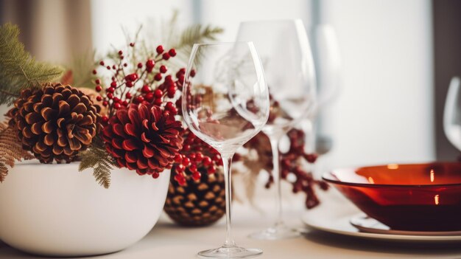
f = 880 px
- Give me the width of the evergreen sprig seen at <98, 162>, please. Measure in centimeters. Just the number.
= 3.2
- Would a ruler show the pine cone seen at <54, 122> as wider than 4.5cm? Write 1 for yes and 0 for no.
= 1
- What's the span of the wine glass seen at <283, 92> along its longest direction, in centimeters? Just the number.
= 24.6
